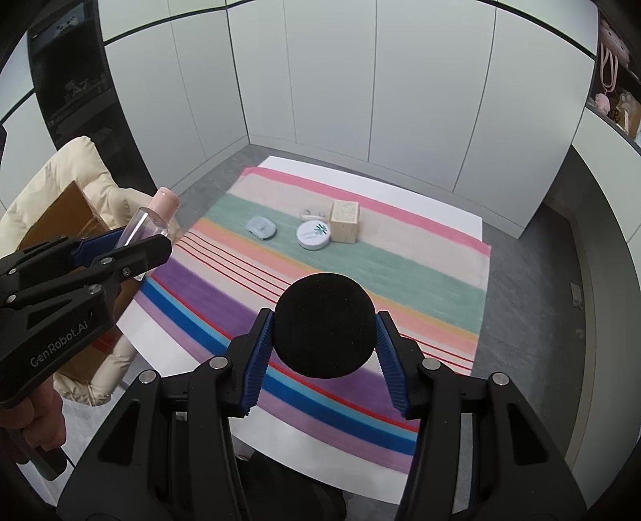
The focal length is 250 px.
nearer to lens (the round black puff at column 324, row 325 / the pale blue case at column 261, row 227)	round black puff
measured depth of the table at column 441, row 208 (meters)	0.462
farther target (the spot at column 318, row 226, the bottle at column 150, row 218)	spot at column 318, row 226
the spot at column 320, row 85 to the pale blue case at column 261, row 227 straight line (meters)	0.977
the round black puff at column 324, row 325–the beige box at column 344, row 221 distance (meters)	0.283
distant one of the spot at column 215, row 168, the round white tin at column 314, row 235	spot at column 215, row 168
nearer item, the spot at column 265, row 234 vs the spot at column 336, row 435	spot at column 336, row 435
